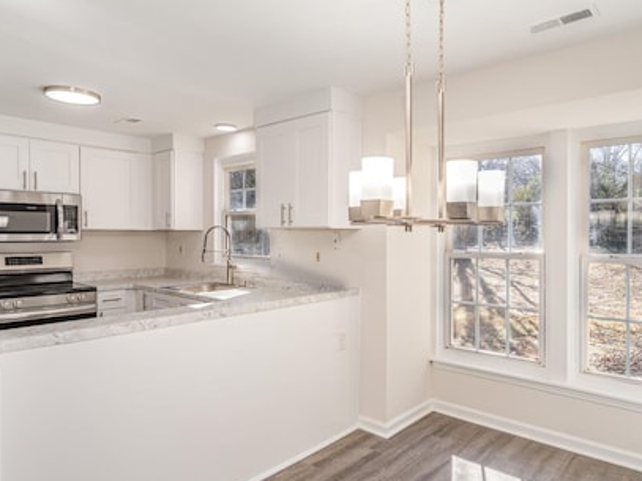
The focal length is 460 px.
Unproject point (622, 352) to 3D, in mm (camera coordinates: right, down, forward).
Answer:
(1969, 732, 2886)

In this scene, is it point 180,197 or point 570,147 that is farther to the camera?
point 180,197

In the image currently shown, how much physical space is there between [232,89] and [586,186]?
2.51 metres

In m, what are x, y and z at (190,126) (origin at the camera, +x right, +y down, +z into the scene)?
(-1.23, -1.07, 4.45)

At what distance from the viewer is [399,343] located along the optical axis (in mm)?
3365

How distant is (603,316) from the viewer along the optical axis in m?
2.96

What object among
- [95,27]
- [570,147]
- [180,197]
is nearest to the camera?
[95,27]

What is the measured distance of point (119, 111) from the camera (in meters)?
3.92

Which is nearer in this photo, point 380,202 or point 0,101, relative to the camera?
point 380,202

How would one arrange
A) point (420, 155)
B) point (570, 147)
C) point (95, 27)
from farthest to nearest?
point (420, 155) → point (570, 147) → point (95, 27)

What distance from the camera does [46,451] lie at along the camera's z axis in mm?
1885

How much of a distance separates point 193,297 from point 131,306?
117 centimetres

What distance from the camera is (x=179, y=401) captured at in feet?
7.60

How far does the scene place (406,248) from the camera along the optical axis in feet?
11.2

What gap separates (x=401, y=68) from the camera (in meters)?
2.78

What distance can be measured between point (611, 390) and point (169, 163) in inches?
171

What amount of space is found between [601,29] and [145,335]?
2659 mm

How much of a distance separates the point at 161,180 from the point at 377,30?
11.0ft

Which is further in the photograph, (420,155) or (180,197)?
(180,197)

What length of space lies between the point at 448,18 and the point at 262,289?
8.14ft

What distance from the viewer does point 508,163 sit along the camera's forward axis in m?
3.34

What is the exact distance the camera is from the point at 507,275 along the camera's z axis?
11.0 ft

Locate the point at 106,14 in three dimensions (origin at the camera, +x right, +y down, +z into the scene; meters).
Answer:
(-0.98, -1.04, 2.19)
